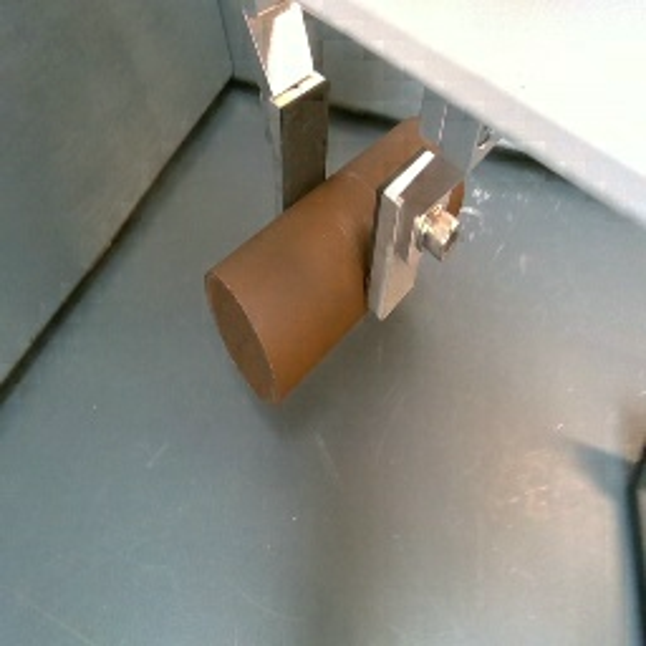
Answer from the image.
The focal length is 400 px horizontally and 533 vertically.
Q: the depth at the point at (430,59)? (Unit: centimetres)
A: I'd estimate 7.2 cm.
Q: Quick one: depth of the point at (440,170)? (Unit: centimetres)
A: 12.3 cm.
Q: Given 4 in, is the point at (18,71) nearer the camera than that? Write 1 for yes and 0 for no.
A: 0
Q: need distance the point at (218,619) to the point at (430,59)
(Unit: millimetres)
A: It's about 136 mm.
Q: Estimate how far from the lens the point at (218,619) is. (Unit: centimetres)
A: Looks like 13.1 cm.
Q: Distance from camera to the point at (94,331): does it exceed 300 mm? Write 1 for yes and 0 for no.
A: 0
